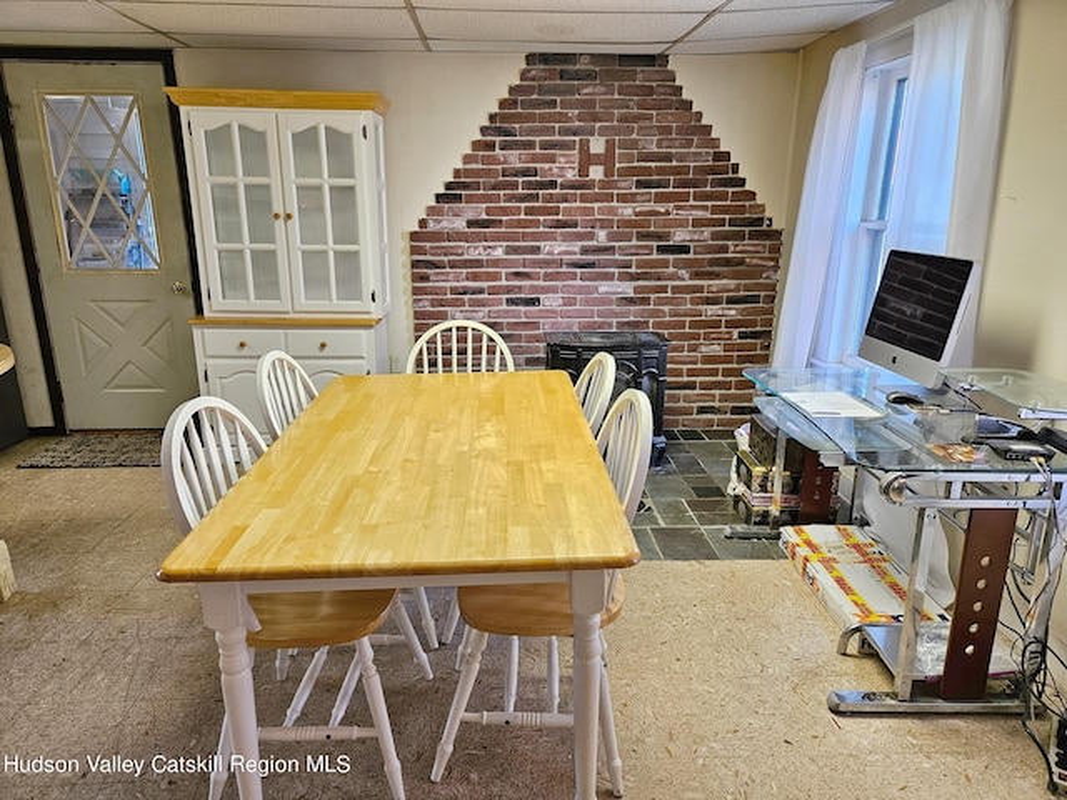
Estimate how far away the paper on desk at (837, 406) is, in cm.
210.2
